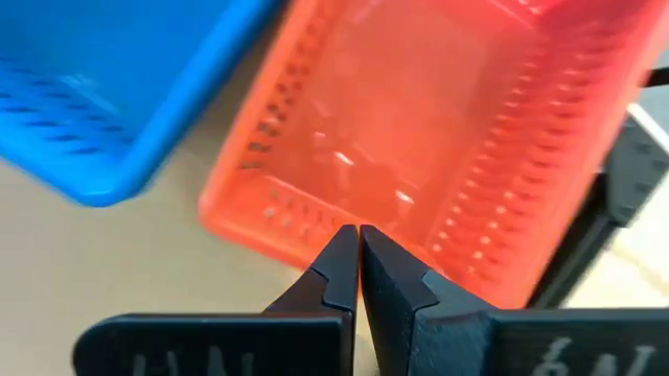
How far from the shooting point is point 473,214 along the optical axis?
0.213 metres

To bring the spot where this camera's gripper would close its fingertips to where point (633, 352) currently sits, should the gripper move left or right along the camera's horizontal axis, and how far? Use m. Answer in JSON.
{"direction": "right", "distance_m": 0.022}

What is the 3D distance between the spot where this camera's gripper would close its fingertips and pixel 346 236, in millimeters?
16

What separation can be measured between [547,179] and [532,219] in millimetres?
24

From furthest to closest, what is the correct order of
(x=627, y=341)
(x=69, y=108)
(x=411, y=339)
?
(x=69, y=108) → (x=411, y=339) → (x=627, y=341)

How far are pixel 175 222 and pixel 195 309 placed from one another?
6.0 centimetres

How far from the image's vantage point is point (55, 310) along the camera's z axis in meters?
0.209

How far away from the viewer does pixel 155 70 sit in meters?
0.197

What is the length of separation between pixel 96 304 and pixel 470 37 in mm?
295

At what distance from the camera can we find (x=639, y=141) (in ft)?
0.782

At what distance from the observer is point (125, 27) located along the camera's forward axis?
0.192 metres

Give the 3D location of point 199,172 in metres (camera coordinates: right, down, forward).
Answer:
(-0.085, -0.010, 0.215)

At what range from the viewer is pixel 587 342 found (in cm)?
3.6

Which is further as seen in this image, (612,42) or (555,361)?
(612,42)

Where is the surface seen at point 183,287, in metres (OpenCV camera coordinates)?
(-0.099, 0.065, 0.223)

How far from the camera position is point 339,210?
0.716 ft

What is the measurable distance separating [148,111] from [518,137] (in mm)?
224

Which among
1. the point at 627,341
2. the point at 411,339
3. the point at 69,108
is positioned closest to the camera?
the point at 627,341

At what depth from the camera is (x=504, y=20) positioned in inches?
8.76

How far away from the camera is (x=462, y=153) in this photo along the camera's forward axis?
230mm

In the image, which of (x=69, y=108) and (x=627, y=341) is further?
(x=69, y=108)

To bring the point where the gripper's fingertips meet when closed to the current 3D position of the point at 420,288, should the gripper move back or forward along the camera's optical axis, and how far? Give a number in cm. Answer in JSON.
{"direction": "back", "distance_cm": 4.2}

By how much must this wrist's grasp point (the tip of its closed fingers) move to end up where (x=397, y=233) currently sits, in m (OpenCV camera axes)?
(0.032, 0.012, 0.119)

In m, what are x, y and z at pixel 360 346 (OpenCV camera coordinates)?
(0.019, 0.115, 0.247)

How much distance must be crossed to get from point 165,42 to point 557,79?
233 millimetres

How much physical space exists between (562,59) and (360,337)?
22.7cm

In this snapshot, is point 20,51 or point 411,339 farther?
point 20,51
